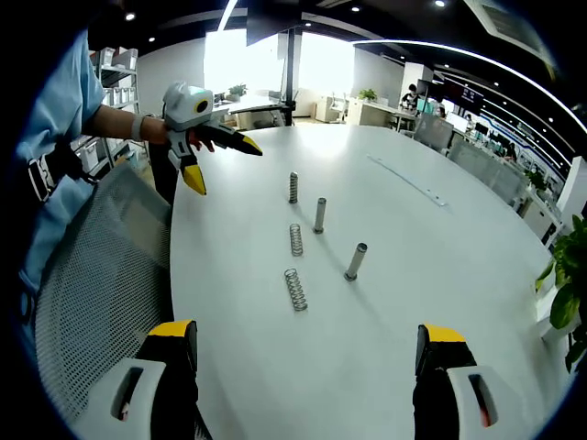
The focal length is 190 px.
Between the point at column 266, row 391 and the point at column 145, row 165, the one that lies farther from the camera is the point at column 145, row 165.
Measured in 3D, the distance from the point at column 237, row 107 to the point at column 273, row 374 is 42.7 inches.
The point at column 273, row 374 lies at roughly 6.1 inches from the camera.
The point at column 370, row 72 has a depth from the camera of 136.8 inches.
